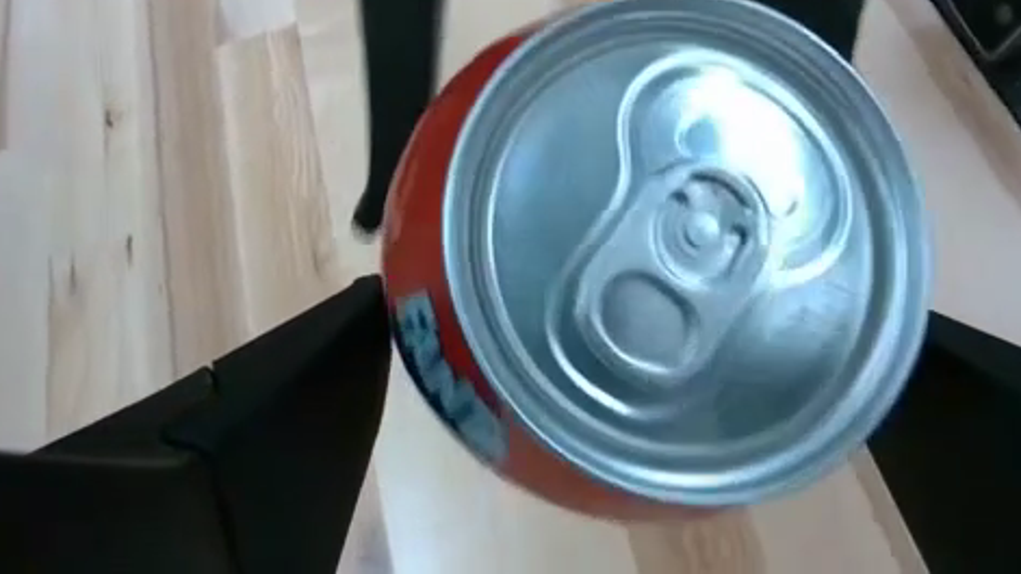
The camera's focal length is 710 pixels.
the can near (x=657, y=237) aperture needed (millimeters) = 64
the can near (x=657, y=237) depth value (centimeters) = 7.8
